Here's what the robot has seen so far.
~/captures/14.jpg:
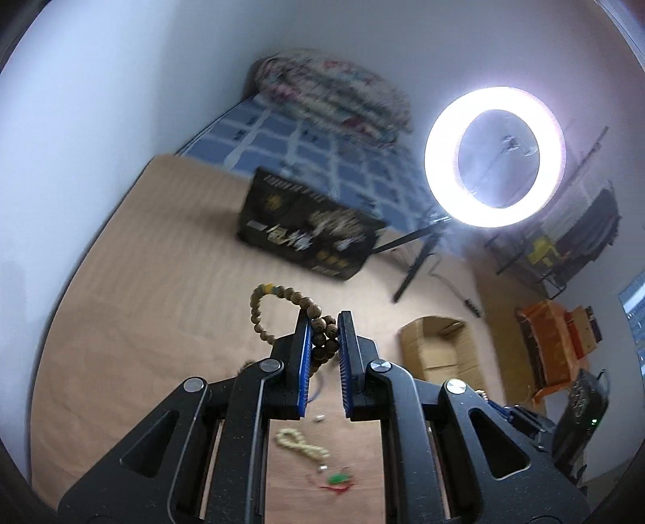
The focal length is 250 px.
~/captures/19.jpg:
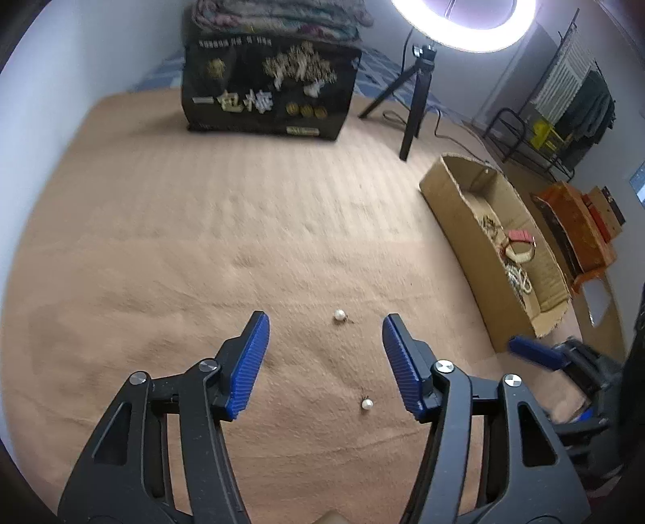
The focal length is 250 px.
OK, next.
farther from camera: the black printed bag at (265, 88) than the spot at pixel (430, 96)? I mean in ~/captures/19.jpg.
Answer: No.
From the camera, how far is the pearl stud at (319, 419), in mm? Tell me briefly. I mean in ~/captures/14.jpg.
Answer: I'd say 290 millimeters.
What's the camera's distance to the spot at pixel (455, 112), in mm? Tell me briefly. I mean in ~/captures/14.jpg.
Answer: I'd say 278 millimeters.
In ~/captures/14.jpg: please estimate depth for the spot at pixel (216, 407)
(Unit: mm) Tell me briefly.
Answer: 63 millimeters, roughly.
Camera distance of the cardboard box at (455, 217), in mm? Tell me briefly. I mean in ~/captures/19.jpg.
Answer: It's about 269 millimeters away.
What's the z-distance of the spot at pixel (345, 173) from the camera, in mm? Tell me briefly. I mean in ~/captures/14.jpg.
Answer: It's about 815 millimeters away.
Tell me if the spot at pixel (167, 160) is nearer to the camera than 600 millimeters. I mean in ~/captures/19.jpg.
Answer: Yes.
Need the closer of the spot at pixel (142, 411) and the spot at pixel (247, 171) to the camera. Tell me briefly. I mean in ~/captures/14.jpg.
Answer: The spot at pixel (142, 411), by the look of it.
